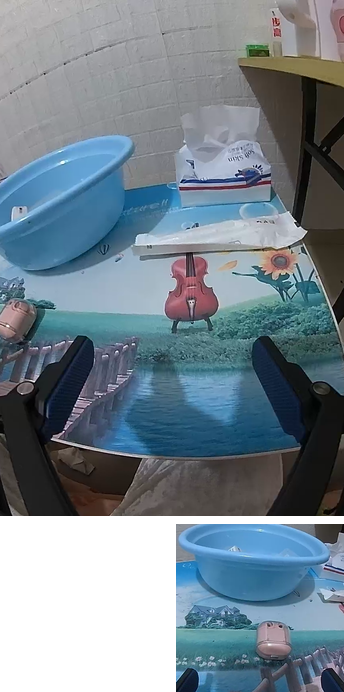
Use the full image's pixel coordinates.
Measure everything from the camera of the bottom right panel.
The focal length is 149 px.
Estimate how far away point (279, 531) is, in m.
0.297
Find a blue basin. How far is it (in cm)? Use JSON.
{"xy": [253, 559], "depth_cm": 13.4}
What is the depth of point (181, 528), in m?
0.529
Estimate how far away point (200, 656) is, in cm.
16.1
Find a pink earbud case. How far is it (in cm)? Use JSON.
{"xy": [273, 641], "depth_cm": 15.5}
